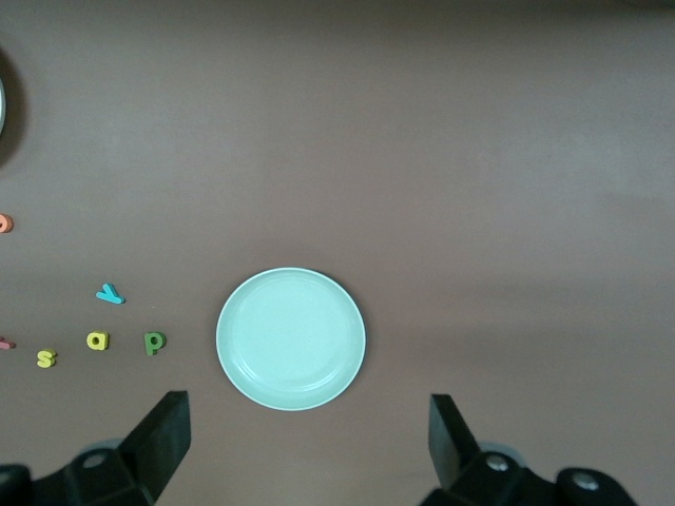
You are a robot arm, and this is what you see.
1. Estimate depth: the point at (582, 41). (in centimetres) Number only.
51.7
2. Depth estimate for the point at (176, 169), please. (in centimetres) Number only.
53.9
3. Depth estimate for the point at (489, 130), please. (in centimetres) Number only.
53.0
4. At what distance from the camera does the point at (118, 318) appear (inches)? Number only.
22.3
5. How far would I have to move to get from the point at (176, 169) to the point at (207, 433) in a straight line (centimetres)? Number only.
37.8
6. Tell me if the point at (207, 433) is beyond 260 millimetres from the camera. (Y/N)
Y
